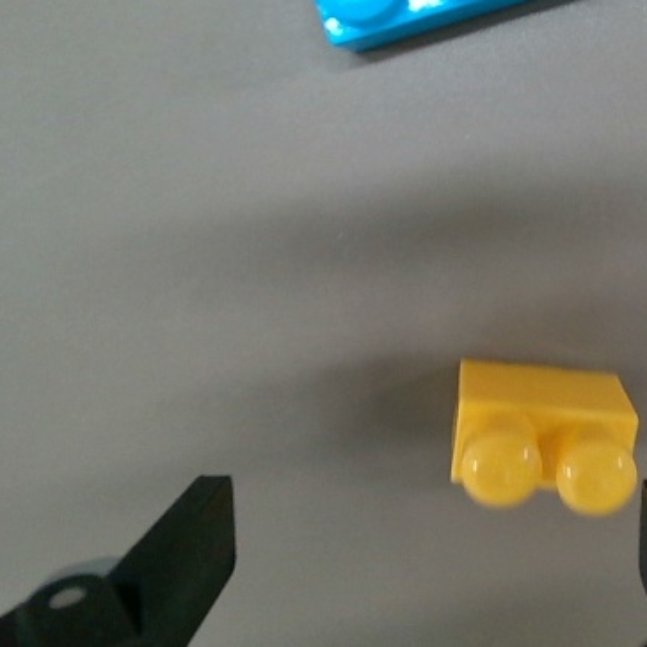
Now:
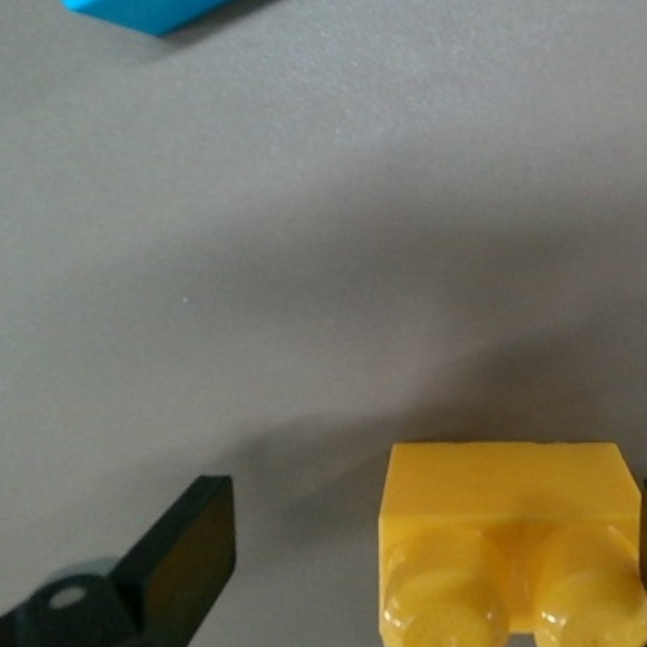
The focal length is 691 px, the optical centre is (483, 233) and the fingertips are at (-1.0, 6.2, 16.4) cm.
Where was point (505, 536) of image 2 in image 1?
[541, 420]
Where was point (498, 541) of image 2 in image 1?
[536, 423]
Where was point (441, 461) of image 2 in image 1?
[497, 371]
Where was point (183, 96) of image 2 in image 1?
[364, 97]
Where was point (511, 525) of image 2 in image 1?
[545, 414]
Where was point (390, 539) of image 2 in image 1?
[465, 415]
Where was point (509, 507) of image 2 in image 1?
[545, 403]
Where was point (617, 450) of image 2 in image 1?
[618, 380]
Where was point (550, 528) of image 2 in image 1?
[570, 419]
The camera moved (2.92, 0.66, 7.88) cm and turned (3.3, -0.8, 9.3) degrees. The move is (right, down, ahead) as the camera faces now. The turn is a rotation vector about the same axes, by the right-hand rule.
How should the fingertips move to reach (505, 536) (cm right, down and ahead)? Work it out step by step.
In image 1: (541, 420)
Lens distortion: small
Corrected for the turn = (541, 420) rotated by (-3.3, 0.8, -9.3) degrees = (585, 451)
Parallax in y = 451 - 536 = -85 px
Pixels from centre = 451 - 233 = 218 px
Depth = (focal length · move down - pixels from centre · move ahead) / parallax = (691 · 0.66 - 218 · 7.88) / (-85) = (456.06 - 1717.84) / (-85) = -1261.78 / (-85) = 14.8 cm
Right of the camera = (x - centre x) · depth / focal length = (505 - 483) · 14.8 / 691 = 0.5 cm
Down from the camera = (y - centre y) · depth / focal length = (536 - 233) · 14.8 / 691 = 6.5 cm
Offset = (right, down, depth) - fingertips = (0.5, 6.5, 14.8) - (-1.0, 6.2, 16.4) = (1.5, 0.3, -1.6) cm
If I closed now, would that point be between the fingertips? yes
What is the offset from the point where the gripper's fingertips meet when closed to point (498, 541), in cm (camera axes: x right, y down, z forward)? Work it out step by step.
In image 1: (536, 423)
Lens distortion: small
Corrected for the turn = (536, 423) rotated by (-3.3, 0.8, -9.3) degrees = (581, 455)
Parallax in y = 455 - 541 = -86 px
Pixels from centre = 455 - 233 = 222 px
Depth = (focal length · move down - pixels from centre · move ahead) / parallax = (691 · 0.66 - 222 · 7.88) / (-86) = (456.06 - 1749.36) / (-86) = -1293.3 / (-86) = 15.0 cm
Right of the camera = (x - centre x) · depth / focal length = (498 - 483) · 15.0 / 691 = 0.3 cm
Down from the camera = (y - centre y) · depth / focal length = (541 - 233) · 15.0 / 691 = 6.7 cm
Offset = (right, down, depth) - fingertips = (0.3, 6.7, 15.0) - (-1.0, 6.2, 16.4) = (1.3, 0.5, -1.4) cm
If I closed now, would that point be between the fingertips? yes
